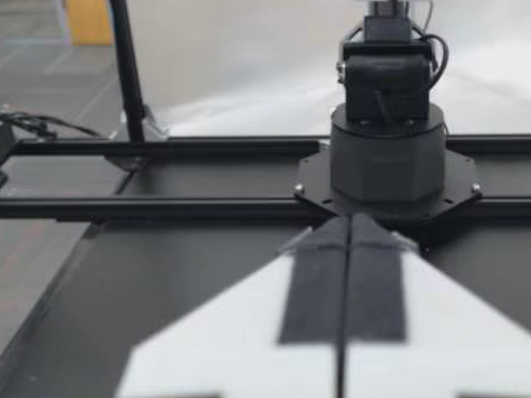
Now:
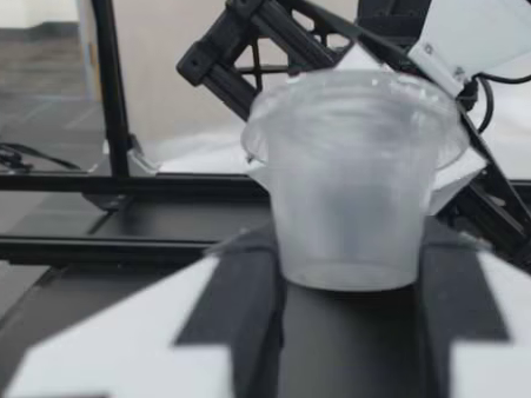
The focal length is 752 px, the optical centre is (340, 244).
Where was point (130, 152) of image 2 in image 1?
[144, 120]
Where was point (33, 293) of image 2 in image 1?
[83, 246]
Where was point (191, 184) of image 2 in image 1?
[198, 146]
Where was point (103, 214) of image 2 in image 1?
[126, 175]
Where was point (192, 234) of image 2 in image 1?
[204, 191]
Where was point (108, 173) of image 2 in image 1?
[127, 139]
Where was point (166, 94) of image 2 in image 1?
[171, 67]
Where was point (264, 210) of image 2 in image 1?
[262, 167]
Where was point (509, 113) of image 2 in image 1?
[468, 73]
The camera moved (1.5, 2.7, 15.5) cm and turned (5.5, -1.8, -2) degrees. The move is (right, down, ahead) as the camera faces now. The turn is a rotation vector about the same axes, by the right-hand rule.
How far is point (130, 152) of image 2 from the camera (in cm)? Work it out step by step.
Match in image 1: (144, 120)
Lens distortion: small
Corrected for the turn = (144, 120) rotated by (-5.5, 1.8, 2) degrees = (174, 188)
Parallax in x = 174 - 130 = 44 px
Pixels from centre = 174 - 340 = -166 px
Depth = (focal length * move right - pixels from centre * move ahead) / parallax = (752 * 1.5 - (-166) * 15.5) / 44 = (1128 - (-2573)) / 44 = 3701 / 44 = 84.1 cm
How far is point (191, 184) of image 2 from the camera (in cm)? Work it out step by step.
Match in image 1: (198, 146)
Lens distortion: small
Corrected for the turn = (198, 146) rotated by (-5.5, 1.8, 2) degrees = (226, 215)
Parallax in x = 226 - 191 = 35 px
Pixels from centre = 226 - 340 = -114 px
Depth = (focal length * move right - pixels from centre * move ahead) / parallax = (752 * 1.5 - (-114) * 15.5) / 35 = (1128 - (-1767)) / 35 = 2895 / 35 = 82.7 cm
